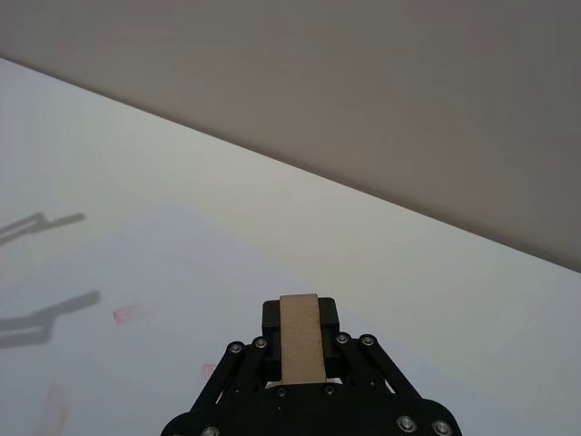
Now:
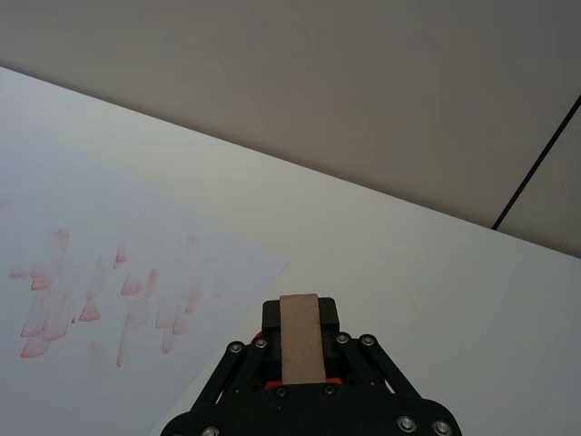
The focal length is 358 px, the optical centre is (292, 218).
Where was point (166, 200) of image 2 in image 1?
hidden
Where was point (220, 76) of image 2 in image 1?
[391, 126]
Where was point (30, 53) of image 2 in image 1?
[159, 91]
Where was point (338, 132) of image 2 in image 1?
[569, 211]
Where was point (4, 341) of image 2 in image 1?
out of view
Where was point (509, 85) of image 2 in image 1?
out of view
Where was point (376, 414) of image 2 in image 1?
on the gripper
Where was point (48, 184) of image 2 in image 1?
[185, 282]
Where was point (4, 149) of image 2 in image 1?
[134, 223]
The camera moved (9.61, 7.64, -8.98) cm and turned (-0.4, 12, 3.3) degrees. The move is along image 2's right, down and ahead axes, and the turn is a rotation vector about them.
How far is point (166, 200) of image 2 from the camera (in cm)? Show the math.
Match in image 1: hidden, so can't triangulate
Depth ≈ 32.2 cm
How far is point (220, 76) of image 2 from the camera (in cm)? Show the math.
Match in image 1: (391, 126)
Lens distortion: small
Without the rotation = (391, 126) rotated by (0.4, -12, -3.3) degrees = (308, 123)
Shift in x = 308 − 220 = 88 px
Pixels from centre = 308 − 292 = 16 px
Depth = (focal length × move right − pixels from centre × move ahead) / shift = (358 × 9.61 − 16 × (-8.98)) / 88 = (3440.38 − (-143.68)) / 88 = 3584.06 / 88 = 40.7 cm
